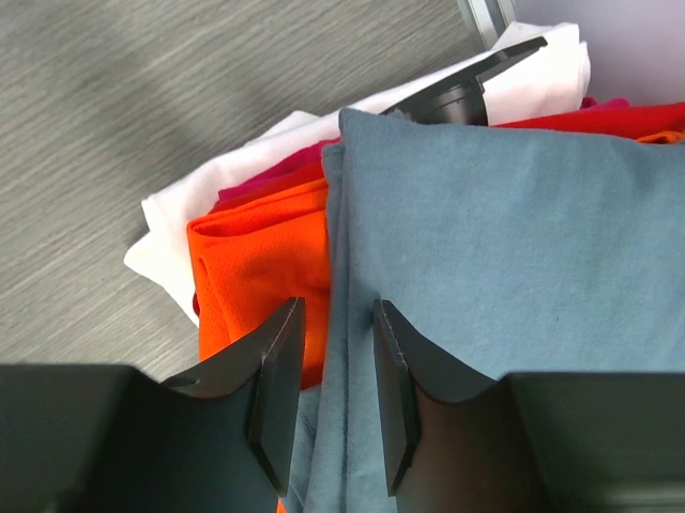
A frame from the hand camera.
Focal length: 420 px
Let me know the depth of the point at (608,73). Roughly is fine. Say it as you would aloud. Twenty-four centimetres
What's the camera depth reading for the point at (167,58)? Roughly is fine. Say it as you would aloud. Nineteen centimetres
Check whether the distance from the camera to the point at (276,175) is below 27 centimetres. Yes
Using depth, how far is the point at (276,175) from the point at (363,281)? Roughly is fine. Say it as you would aloud. Seven centimetres
What's the z-distance of the point at (617,59) from the camera? Roughly is fine. Say it as you would aloud. Twenty-four centimetres
